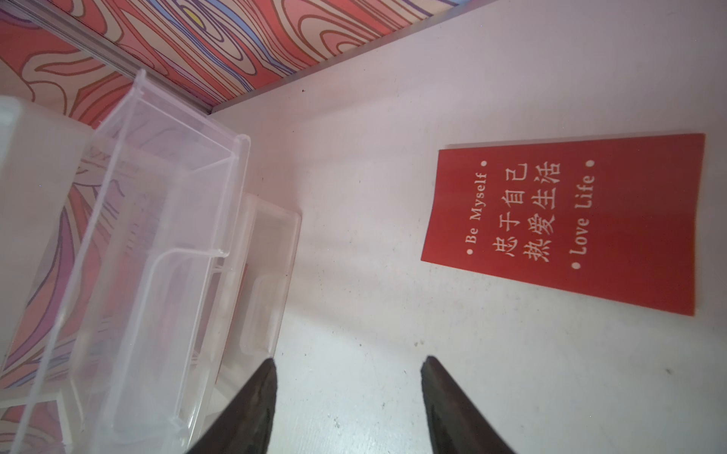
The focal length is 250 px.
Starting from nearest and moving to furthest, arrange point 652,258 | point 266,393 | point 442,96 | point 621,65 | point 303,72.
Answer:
point 266,393
point 652,258
point 621,65
point 442,96
point 303,72

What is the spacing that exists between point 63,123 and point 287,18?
0.316 m

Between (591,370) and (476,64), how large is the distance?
0.238 meters

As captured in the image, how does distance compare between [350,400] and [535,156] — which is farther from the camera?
[350,400]

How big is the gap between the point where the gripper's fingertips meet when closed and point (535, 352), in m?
0.138

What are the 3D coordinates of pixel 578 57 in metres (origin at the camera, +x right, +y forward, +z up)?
(0.171, 0.191, 0.118)

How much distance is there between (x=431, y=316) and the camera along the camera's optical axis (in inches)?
8.09

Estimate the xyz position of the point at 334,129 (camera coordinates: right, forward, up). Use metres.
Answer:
(-0.021, 0.336, 0.120)

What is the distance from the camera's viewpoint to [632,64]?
171 mm

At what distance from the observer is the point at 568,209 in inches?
6.74

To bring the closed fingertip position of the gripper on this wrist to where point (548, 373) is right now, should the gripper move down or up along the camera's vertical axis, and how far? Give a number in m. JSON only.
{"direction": "down", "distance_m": 0.034}

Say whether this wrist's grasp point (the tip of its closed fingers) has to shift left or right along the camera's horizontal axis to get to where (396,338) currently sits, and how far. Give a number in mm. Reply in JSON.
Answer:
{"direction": "right", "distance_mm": 38}

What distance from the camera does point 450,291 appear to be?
0.202 metres

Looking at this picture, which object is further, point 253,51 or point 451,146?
point 253,51

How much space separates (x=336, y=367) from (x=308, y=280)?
92 mm

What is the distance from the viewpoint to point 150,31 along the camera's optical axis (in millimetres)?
479

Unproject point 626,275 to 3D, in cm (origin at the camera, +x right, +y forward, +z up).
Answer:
(15.9, 14.6, -2.6)

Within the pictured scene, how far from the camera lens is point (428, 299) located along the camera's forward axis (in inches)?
8.29

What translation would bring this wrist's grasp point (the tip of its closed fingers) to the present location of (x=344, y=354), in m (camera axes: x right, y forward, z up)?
(-0.007, 0.148, -0.064)

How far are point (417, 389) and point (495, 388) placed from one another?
56 millimetres

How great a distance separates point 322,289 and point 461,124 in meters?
0.207

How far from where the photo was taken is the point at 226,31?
429 mm

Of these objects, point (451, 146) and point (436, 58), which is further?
point (436, 58)

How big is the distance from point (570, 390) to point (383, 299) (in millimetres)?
133

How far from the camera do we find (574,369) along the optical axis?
0.150 metres

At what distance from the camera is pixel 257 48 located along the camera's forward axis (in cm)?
44.2

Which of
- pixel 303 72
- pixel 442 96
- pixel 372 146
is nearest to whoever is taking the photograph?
pixel 442 96
